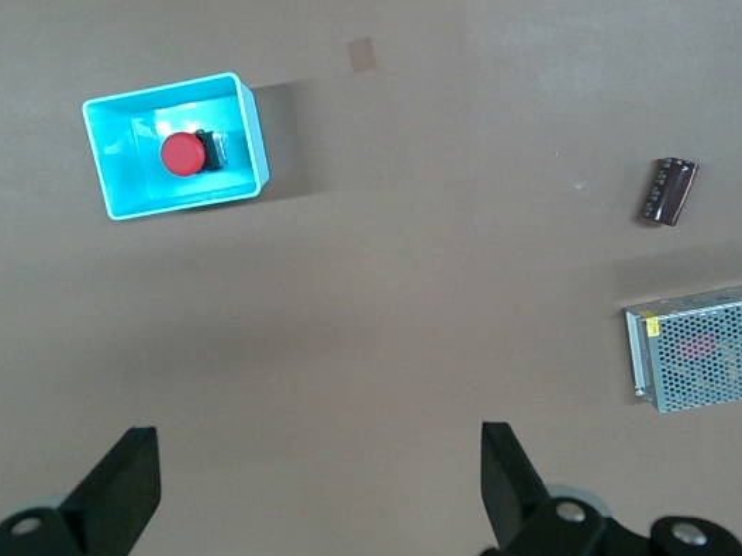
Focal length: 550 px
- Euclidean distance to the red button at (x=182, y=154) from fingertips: 36.0 cm
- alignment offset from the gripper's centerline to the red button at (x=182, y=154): 14.1 cm to the left and 10.2 cm up
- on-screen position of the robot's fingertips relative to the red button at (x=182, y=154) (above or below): below
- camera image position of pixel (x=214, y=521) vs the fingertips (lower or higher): lower
